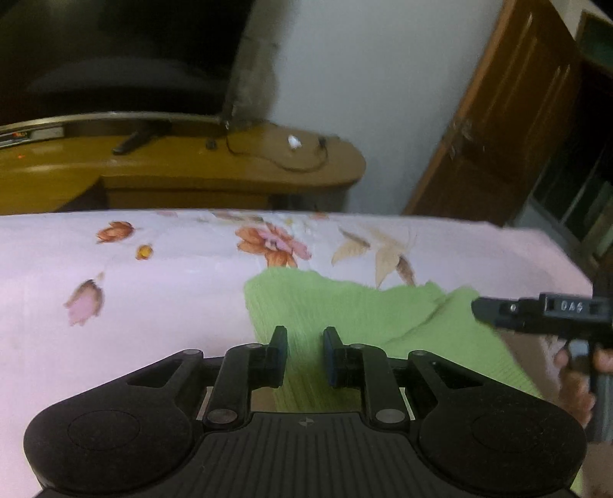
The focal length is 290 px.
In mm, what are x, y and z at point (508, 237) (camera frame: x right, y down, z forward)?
(491, -63, 574)

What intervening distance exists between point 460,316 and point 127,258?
0.902 feet

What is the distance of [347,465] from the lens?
0.148 feet

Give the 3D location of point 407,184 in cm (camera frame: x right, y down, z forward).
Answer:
(49.2, -38.1, 131.0)

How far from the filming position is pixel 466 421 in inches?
2.05

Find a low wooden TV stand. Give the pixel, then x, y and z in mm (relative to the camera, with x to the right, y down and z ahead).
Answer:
(192, 165), at (-228, -195, 520)

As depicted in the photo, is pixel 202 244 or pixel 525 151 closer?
pixel 202 244

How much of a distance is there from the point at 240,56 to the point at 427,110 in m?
0.835

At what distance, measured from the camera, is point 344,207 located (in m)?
1.288

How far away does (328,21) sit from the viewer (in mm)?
681

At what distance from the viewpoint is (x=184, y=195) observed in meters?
0.511

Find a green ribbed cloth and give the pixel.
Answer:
(364, 310)

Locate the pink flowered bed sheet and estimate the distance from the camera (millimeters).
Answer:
(134, 326), 157 millimeters

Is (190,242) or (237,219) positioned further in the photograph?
(237,219)

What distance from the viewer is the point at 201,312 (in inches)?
7.27

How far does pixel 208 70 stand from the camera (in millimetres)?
497

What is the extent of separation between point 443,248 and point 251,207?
0.381 meters

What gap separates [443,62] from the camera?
0.877 meters

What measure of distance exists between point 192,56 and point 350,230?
512 mm

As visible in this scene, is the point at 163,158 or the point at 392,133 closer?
the point at 163,158

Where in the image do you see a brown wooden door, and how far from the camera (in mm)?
(517, 134), 1086 mm
